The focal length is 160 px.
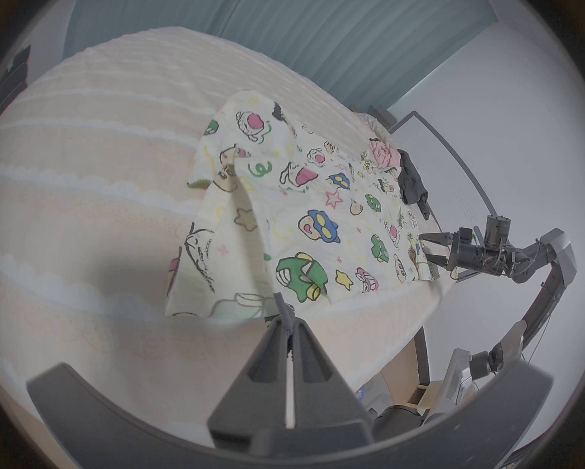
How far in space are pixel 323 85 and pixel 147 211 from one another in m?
1.703

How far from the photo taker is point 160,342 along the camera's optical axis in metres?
0.064

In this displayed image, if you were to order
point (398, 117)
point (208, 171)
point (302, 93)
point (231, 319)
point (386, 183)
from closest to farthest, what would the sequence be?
point (231, 319), point (208, 171), point (386, 183), point (302, 93), point (398, 117)

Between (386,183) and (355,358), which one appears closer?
(355,358)

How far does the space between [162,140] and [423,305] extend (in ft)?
1.683

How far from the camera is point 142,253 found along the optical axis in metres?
0.079

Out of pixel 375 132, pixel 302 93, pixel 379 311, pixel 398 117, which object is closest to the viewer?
pixel 379 311

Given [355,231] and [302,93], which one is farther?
[302,93]

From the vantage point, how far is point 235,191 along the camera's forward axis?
0.419 ft

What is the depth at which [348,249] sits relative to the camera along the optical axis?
7.10 inches

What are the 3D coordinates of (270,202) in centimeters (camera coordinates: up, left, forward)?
(2.6, 1.8, 13.3)

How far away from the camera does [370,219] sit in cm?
24.1

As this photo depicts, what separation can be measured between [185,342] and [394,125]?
2.060 meters

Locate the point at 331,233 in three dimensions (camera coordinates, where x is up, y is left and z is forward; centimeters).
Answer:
(0.1, -4.2, 17.3)

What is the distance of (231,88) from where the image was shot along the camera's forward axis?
239mm

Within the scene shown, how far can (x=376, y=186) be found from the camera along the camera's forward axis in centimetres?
37.2

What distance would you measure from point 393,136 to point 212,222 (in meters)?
1.898

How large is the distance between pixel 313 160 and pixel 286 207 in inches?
6.23

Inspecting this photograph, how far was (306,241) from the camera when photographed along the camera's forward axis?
0.145 meters

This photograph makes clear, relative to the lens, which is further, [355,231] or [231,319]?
[355,231]

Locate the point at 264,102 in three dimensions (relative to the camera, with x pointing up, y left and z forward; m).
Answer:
(0.184, 0.039, 0.189)

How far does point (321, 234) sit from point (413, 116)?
1935 mm

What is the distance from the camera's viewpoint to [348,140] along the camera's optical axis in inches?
19.29
